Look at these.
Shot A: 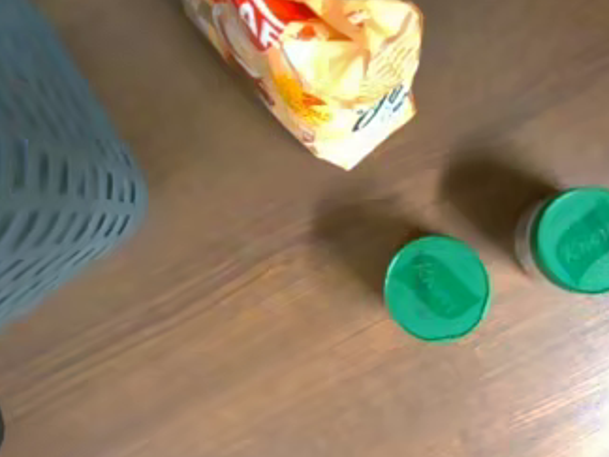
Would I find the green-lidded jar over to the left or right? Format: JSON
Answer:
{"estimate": "right"}
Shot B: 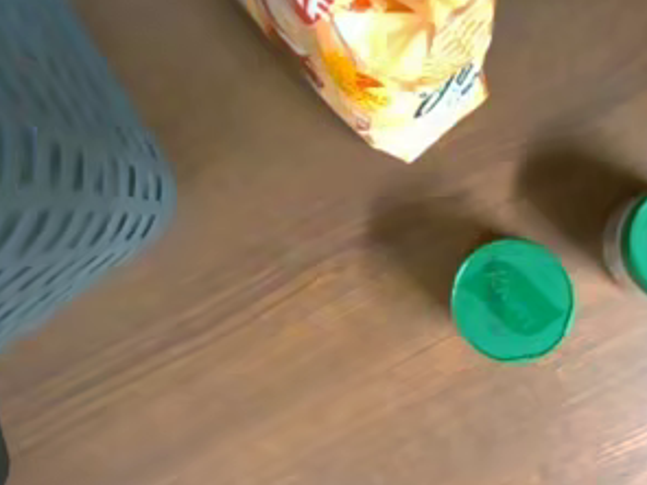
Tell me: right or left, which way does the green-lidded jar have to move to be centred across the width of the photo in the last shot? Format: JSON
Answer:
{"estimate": "left"}
